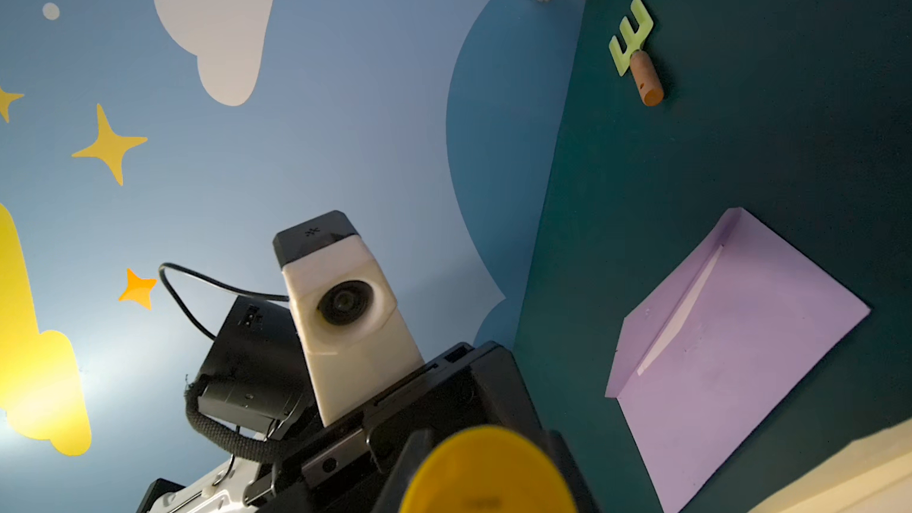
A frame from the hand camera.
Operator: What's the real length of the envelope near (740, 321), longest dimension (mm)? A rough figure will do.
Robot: 208 mm
